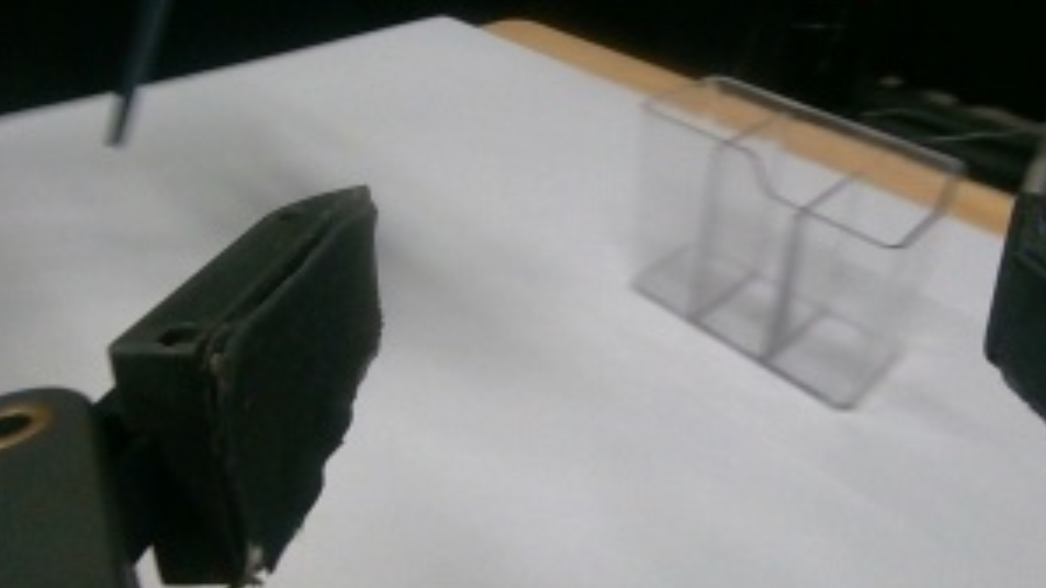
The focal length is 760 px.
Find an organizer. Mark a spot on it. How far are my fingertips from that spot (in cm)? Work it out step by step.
Where the fingertips would meet: pixel (667, 239), depth ≈ 11.2 cm
Organizer: pixel (823, 169), depth ≈ 34.9 cm
Forward = object depth - fingertip depth = 34.9 - 11.2 = 23.7 cm
Right of the fingertips ≈ 9.1 cm
Down from the fingertips ≈ -1.8 cm
Straight-line distance = sqrt(forward^2 + right^2 + down^2) = sqrt(23.7^2 + 9.1^2 + (-1.8)^2) = 25.5 cm
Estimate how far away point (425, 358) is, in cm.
34.1
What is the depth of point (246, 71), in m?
0.609
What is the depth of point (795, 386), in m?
0.338
